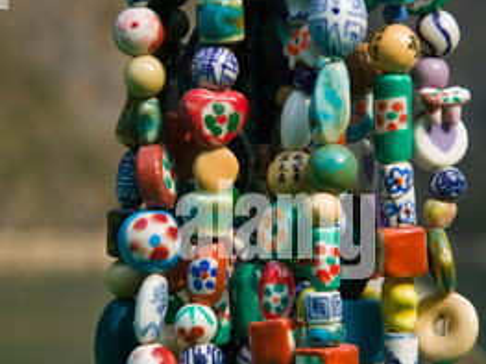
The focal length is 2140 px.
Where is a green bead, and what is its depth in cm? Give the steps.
Pixel: (392, 119)
Edge pixels: (392, 76), (392, 161)
Apparent size = 161 − 76 = 85 px
Actual size ≈ 1.8 cm
Depth = focal length × actual size ÷ apparent size = 2140 × 1.8 ÷ 85 = 45.3 cm
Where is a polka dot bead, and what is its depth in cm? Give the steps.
Pixel: (150, 241)
Edge pixels: (132, 215), (169, 270)
Apparent size = √((169 − 132)² + (270 − 215)²) = 66 px
Actual size ≈ 1.4 cm
Depth = focal length × actual size ÷ apparent size = 2140 × 1.4 ÷ 66 = 45.4 cm
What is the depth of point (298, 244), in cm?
45.5
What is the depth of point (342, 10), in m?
0.44
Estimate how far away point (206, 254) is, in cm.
46.5
